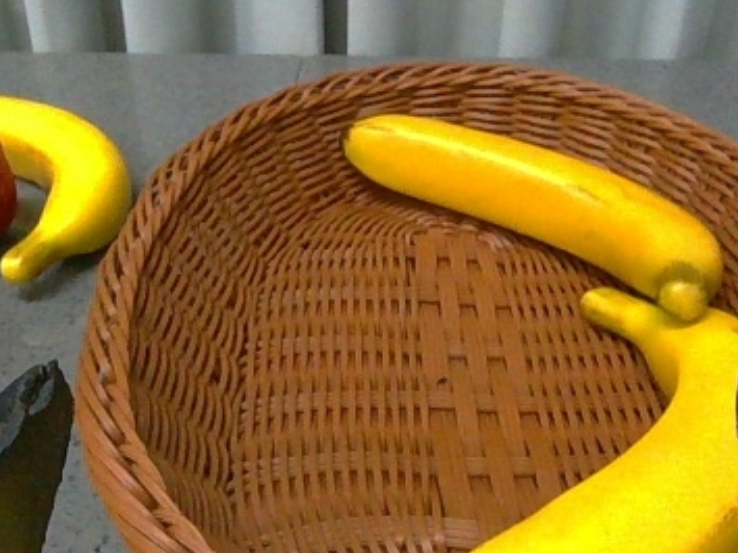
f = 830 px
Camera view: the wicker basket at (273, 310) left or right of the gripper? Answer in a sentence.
In this image, the wicker basket at (273, 310) sits on the gripper's left.
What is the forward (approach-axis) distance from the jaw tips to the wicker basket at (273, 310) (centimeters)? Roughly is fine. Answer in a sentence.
In the gripper's forward direction, the gap from the tips to the wicker basket at (273, 310) measures 19 cm.
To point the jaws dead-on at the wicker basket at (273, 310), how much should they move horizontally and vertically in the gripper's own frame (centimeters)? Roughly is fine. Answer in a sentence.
In the gripper's own frame, pointing the fingers straight at the wicker basket at (273, 310) calls for a shift of 2 cm to the left and 14 cm down.
